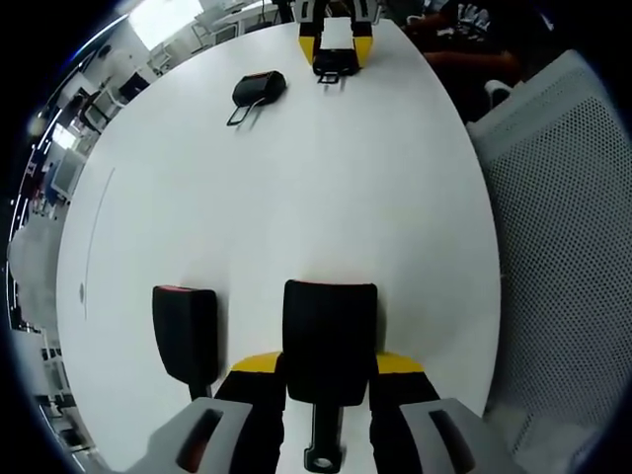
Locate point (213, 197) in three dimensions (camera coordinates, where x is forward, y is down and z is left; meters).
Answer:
(0.161, -0.048, 0.098)

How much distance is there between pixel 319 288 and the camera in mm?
103

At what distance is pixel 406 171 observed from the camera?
0.146 metres

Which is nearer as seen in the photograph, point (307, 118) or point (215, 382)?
point (215, 382)

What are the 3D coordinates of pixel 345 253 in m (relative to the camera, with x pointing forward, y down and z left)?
(0.139, 0.001, -0.013)

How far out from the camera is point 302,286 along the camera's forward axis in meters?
0.104

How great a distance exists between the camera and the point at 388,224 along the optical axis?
13.9 centimetres

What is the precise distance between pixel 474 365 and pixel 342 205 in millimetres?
159

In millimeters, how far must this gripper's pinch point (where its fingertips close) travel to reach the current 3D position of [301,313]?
35

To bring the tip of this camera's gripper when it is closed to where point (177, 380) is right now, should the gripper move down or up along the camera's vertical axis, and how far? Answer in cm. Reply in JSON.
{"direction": "down", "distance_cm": 6.2}

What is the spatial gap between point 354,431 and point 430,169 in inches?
8.29

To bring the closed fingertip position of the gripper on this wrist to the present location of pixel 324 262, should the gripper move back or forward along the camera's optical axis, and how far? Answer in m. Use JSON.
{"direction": "forward", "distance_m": 0.024}

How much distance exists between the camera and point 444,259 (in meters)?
0.130

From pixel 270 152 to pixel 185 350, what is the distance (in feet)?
0.562

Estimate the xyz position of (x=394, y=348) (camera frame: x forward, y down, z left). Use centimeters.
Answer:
(12.2, 6.3, -4.5)

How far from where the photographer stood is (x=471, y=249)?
0.421 ft

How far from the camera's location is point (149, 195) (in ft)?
0.586

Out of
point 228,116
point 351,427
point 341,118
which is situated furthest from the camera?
point 228,116

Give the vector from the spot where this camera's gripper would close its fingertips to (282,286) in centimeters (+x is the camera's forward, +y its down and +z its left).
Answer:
(2.3, -3.5, 3.2)

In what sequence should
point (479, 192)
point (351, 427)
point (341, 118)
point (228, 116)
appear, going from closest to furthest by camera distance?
1. point (351, 427)
2. point (479, 192)
3. point (341, 118)
4. point (228, 116)

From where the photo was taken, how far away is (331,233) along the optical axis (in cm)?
14.3

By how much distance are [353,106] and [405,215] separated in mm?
123

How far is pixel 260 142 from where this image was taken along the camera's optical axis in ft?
0.551

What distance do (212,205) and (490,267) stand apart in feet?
0.761

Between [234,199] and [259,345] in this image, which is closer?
[259,345]

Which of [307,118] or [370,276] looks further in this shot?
[307,118]

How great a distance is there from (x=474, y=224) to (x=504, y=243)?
0.147 feet
